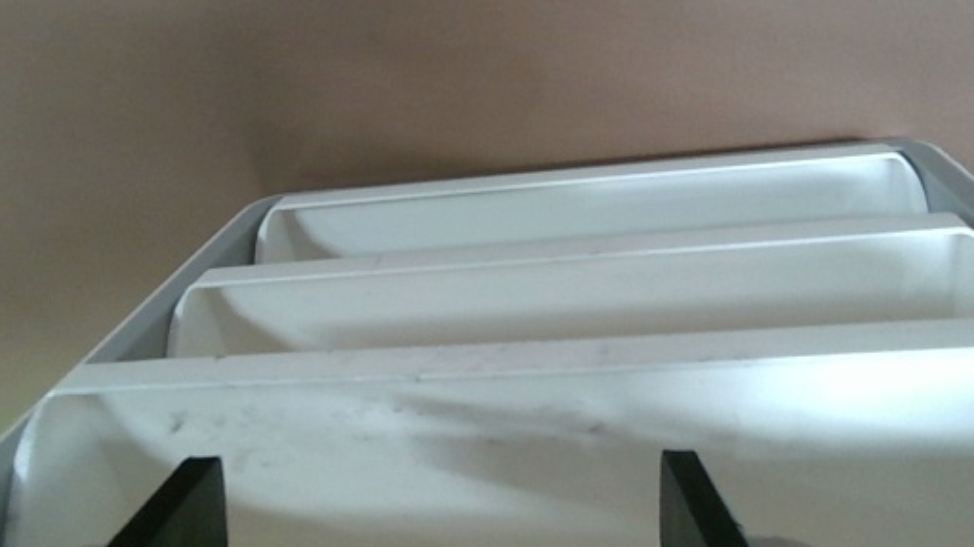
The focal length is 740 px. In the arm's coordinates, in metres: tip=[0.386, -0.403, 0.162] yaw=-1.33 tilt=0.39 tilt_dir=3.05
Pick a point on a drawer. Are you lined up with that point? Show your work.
Drawer: pixel (563, 382)
Spot straight below the gripper: (454, 432)
Offset right in the image ≈ 0.025 m
Offset up in the image ≈ 0.018 m
Image right, in the arm's axes = (cos(yaw), sin(yaw)) = (cos(-1.33), sin(-1.33)) = (0.238, -0.971)
Image up, in the arm's axes = (-sin(yaw), cos(yaw)) = (0.971, 0.238)
Move = offset right × image right + offset up × image up = 0.025 × (0.238, -0.971) + 0.018 × (0.971, 0.238) = (0.023, -0.020) m
Goal = tip + move = (0.386, -0.403) + (0.023, -0.020) = (0.409, -0.423) m
Length of the move = √(0.023² + (-0.020)²) = 0.030 m
Lined up (within 0.02 m)? 0.030 ≥ 0.02, so no
